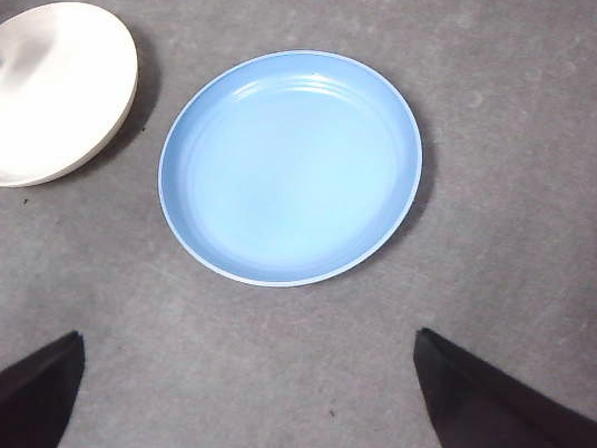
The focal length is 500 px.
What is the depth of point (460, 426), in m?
0.101
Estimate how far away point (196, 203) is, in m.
0.402
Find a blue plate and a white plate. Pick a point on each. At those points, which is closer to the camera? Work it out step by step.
Blue plate: pixel (291, 161), depth ~ 40.2 cm
White plate: pixel (23, 122), depth ~ 48.3 cm
Compare the depths: 40.2 < 48.3
Closer to the camera: blue plate
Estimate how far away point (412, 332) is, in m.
0.338
